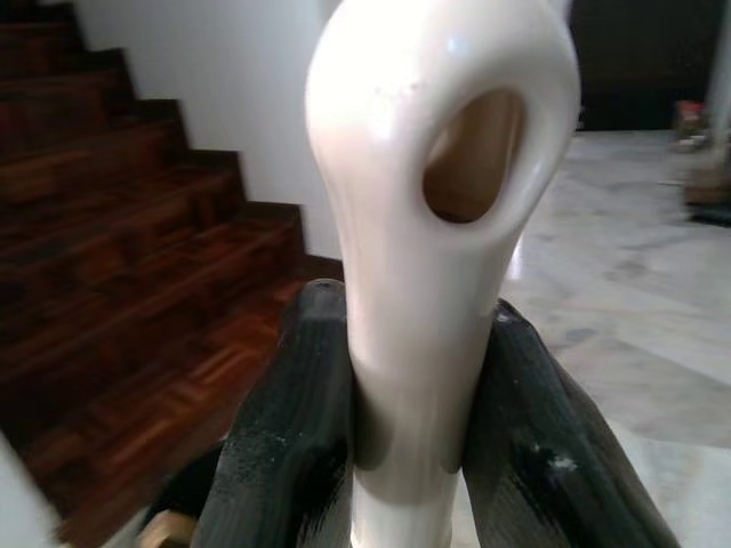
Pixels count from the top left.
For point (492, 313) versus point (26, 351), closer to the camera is point (492, 313).
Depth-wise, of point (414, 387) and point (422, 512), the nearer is point (414, 387).
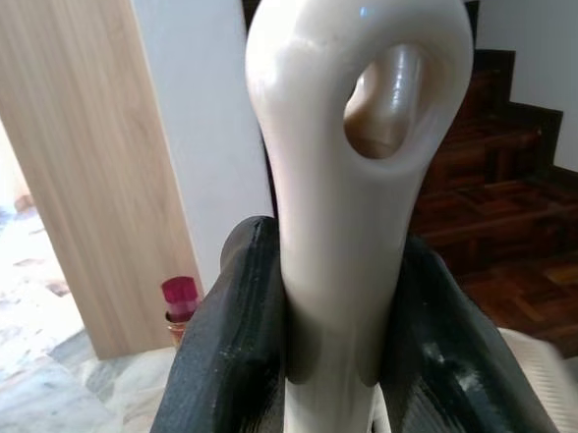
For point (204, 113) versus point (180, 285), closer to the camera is point (204, 113).
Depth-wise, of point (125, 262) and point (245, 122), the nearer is point (245, 122).
